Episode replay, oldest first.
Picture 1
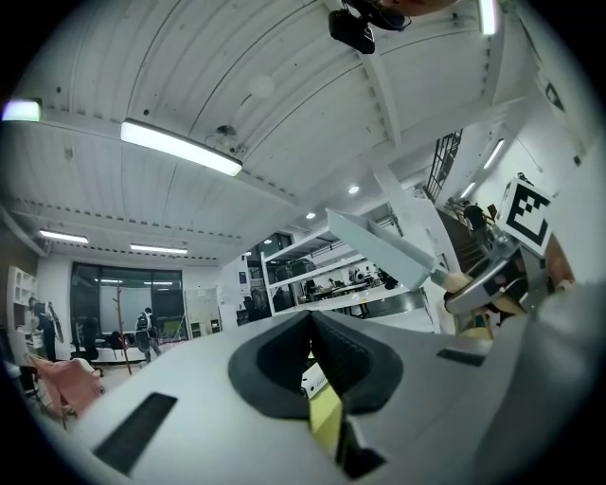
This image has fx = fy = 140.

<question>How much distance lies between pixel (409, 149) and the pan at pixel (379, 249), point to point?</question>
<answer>7.9 feet</answer>
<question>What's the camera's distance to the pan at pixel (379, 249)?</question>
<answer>0.6 feet</answer>
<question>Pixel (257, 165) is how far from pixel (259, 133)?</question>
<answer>1.5 feet</answer>
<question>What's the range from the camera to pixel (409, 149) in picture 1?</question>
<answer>5.2 feet</answer>
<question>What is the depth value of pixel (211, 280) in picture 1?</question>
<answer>13.5 feet</answer>
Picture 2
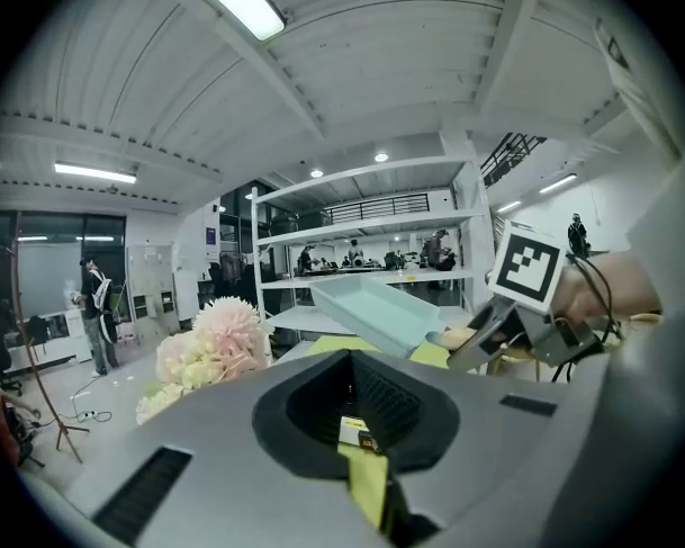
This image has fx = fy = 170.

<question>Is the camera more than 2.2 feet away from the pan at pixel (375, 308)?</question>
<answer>Nope</answer>
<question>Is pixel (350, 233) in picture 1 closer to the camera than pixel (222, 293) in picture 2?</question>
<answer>Yep</answer>
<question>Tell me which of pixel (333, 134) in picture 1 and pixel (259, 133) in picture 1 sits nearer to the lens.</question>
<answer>Pixel (259, 133) in picture 1</answer>
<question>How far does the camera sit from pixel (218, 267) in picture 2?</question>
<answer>12.1 feet</answer>
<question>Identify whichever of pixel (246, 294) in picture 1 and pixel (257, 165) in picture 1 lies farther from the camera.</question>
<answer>Pixel (246, 294) in picture 1</answer>
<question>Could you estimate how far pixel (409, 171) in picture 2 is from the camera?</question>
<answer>3.9 feet</answer>
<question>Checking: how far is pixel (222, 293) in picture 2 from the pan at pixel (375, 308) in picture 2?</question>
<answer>14.6 feet</answer>
